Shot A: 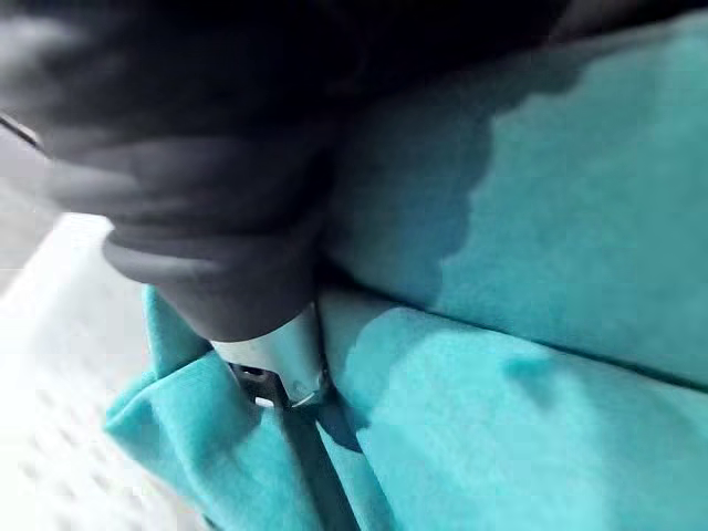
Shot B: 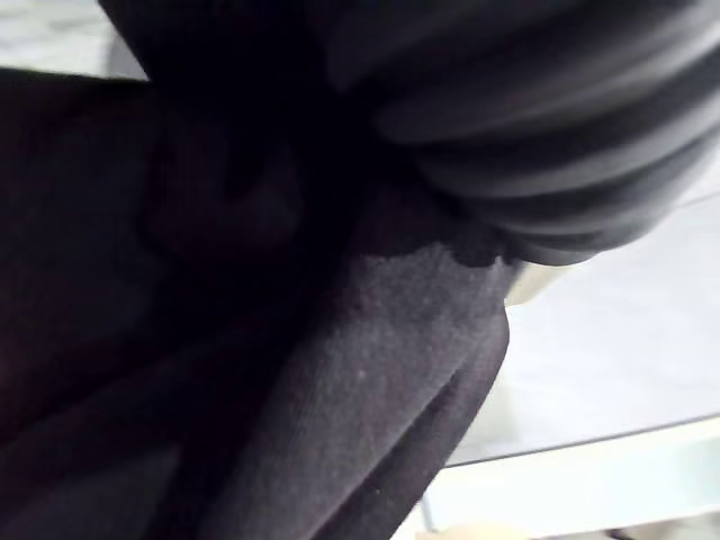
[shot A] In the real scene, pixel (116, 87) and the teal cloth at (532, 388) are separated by 7.5 cm, point to point.
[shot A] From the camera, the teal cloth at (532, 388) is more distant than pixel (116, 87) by 2.1 cm.
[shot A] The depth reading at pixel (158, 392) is 9.0 cm.
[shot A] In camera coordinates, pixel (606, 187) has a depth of 4.5 cm.
